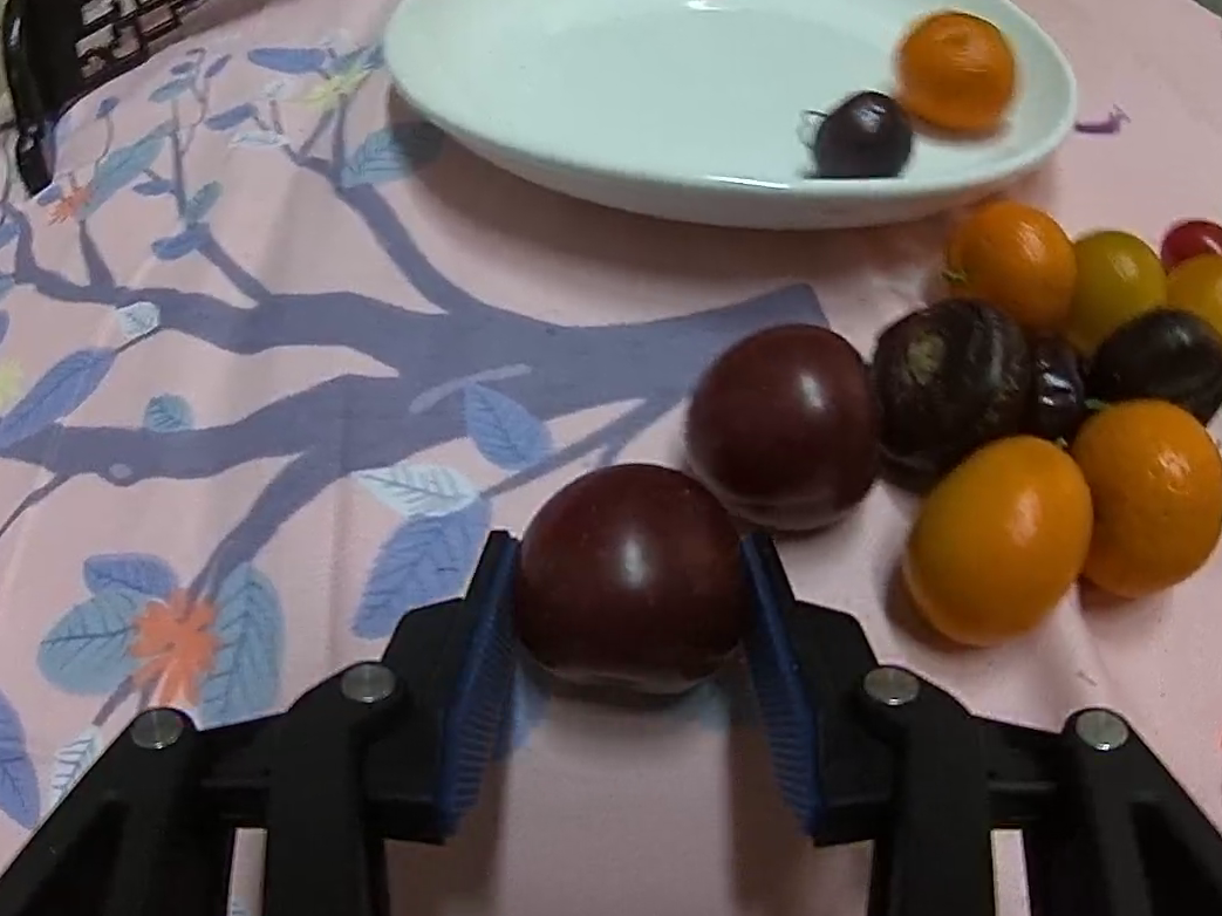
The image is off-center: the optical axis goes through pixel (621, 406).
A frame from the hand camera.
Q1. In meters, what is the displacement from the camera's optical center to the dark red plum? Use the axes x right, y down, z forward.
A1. (0.001, 0.031, 0.101)

